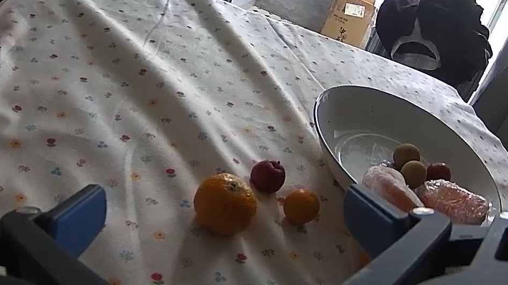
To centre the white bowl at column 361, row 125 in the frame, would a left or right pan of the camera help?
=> right
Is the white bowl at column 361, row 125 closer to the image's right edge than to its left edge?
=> yes
